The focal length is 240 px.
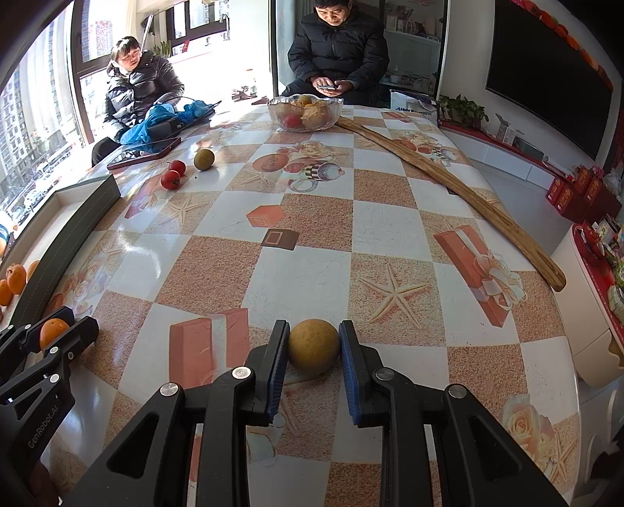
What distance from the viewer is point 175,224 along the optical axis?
0.624ft

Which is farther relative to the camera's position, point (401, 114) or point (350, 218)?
point (401, 114)

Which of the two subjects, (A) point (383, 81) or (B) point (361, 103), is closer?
(B) point (361, 103)

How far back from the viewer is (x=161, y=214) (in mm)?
202

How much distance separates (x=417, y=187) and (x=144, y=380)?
289mm

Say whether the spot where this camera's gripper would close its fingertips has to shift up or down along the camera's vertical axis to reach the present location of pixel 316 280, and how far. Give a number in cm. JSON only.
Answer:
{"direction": "up", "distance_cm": 2.7}

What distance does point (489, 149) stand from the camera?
1418 mm

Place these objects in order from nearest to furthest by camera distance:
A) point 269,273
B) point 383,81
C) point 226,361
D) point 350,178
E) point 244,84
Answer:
point 226,361 < point 269,273 < point 350,178 < point 244,84 < point 383,81

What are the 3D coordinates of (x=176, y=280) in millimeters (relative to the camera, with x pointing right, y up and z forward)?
(-97, -10, 150)

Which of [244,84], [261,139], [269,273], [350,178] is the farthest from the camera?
[244,84]

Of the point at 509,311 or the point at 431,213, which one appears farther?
the point at 431,213

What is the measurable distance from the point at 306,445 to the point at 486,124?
2.412 meters

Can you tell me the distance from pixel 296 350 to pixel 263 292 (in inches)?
2.06

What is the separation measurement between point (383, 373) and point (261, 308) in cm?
8.4

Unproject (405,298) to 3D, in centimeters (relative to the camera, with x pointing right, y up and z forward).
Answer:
(5.7, -2.0, 14.3)

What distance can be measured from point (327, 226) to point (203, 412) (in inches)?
6.08

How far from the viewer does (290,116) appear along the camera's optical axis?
0.307 meters

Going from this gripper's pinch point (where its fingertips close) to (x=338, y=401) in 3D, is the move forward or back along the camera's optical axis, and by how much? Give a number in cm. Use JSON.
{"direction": "back", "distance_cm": 2.5}

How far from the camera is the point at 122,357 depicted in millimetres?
109

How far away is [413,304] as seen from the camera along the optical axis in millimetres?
140

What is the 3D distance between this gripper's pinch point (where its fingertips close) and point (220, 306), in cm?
6.1

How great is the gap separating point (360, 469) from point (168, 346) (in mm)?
123

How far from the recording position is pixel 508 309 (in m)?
0.133

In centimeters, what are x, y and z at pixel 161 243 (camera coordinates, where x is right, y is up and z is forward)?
(-12.9, 1.9, 17.4)

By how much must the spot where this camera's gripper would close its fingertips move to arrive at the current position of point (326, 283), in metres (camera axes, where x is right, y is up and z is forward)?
(0.006, 0.026, 0.022)

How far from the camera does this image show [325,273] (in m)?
0.156

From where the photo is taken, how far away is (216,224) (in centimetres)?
18.7
